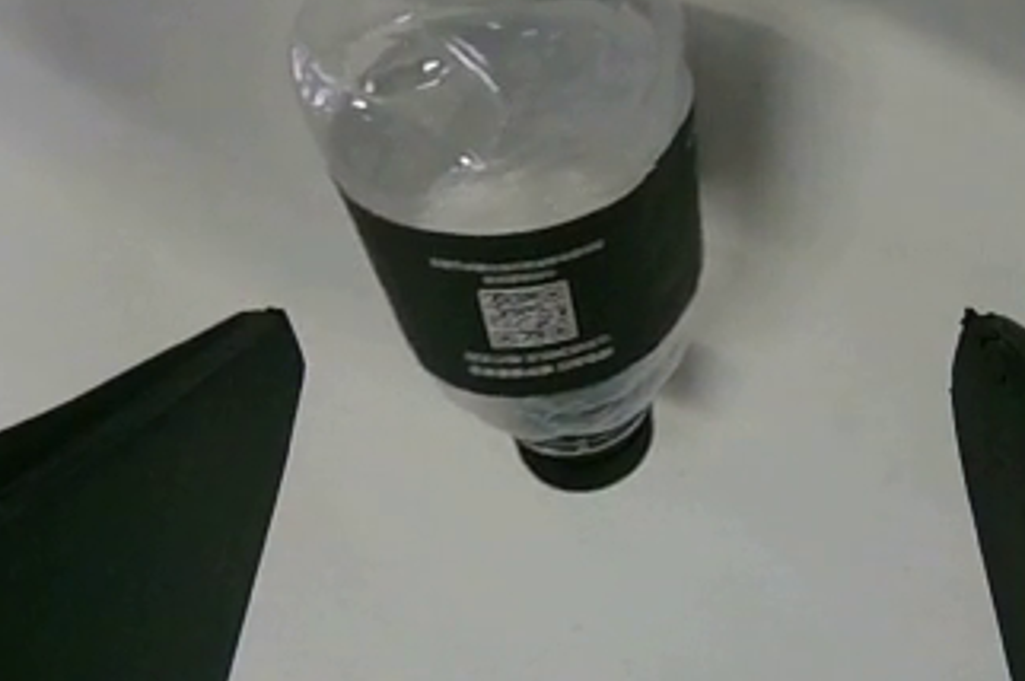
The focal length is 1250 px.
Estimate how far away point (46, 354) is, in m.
0.440
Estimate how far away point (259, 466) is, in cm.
13.8
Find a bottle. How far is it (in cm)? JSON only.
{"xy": [491, 81], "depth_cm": 18.5}
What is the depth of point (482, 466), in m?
0.348
